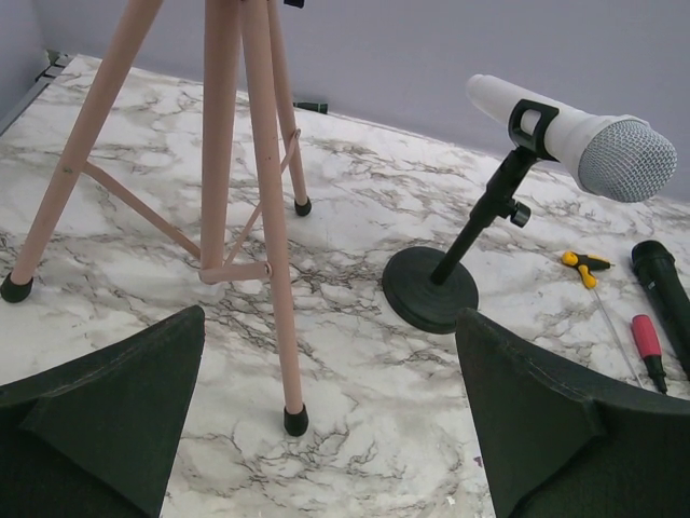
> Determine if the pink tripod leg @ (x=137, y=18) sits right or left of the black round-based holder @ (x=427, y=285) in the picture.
Left.
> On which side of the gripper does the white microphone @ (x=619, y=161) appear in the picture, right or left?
Right.
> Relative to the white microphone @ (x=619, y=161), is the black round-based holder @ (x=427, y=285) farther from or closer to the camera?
Farther.
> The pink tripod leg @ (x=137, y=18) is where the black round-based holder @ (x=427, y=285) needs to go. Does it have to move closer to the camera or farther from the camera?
Closer.
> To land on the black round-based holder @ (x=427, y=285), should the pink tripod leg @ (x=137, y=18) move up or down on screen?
Down.
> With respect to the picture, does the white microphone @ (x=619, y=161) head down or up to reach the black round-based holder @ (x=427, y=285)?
Down.
